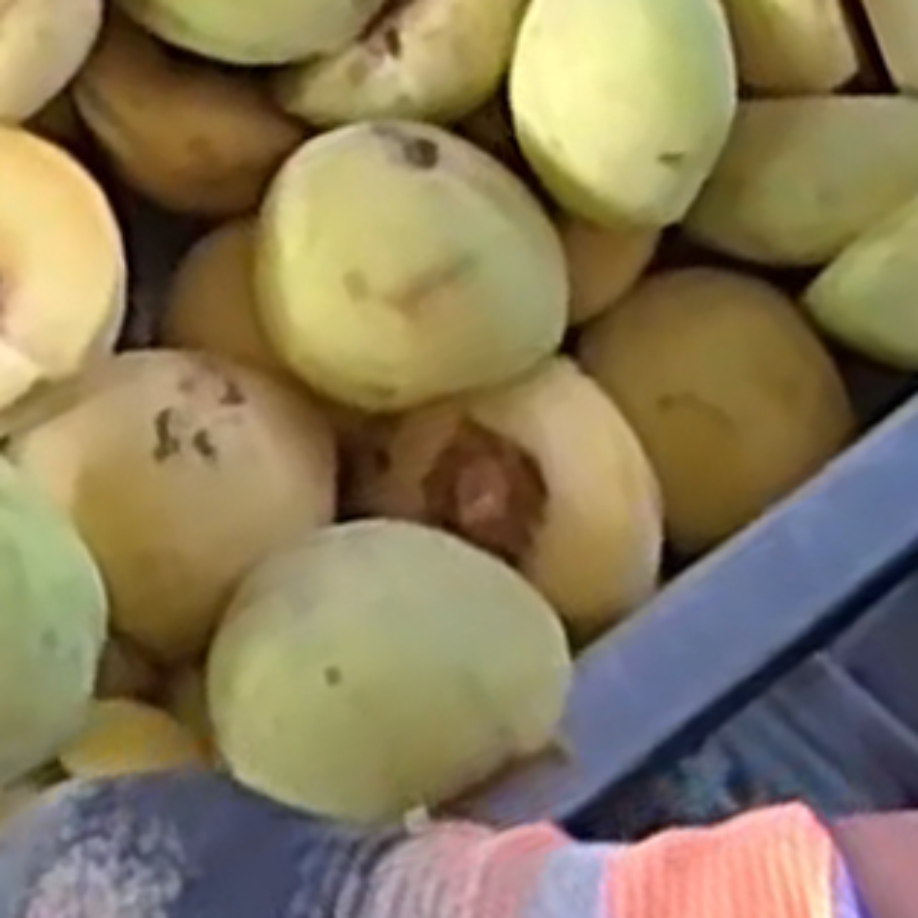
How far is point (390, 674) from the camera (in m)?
0.383
